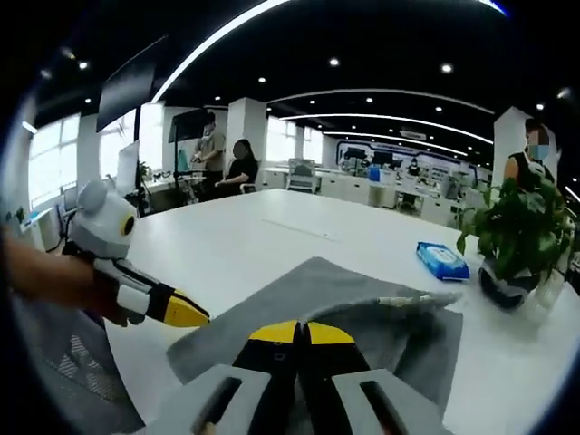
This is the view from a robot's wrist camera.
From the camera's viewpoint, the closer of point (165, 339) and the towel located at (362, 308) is point (165, 339).
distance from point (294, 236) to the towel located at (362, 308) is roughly 13in
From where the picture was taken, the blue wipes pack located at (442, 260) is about 15in away.
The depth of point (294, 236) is 21in.
